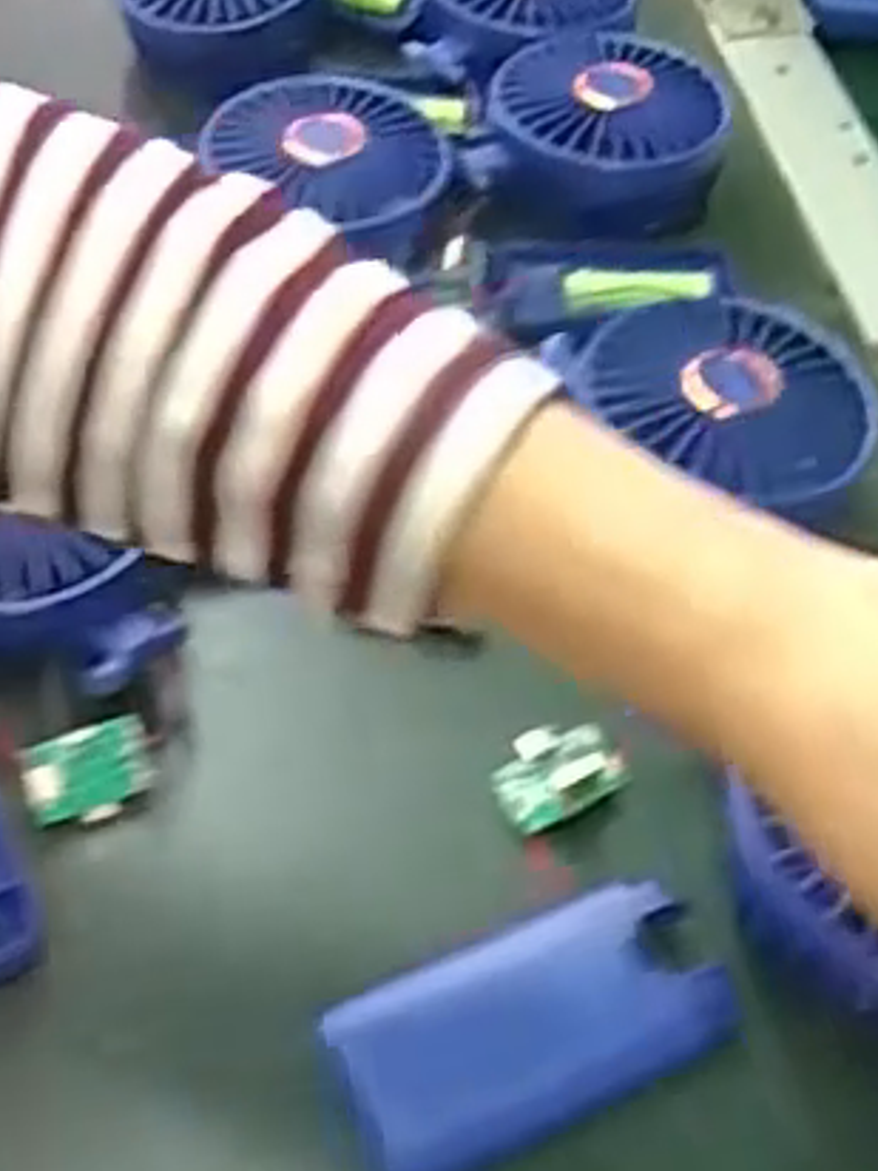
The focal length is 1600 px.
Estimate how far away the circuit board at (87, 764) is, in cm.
42.5
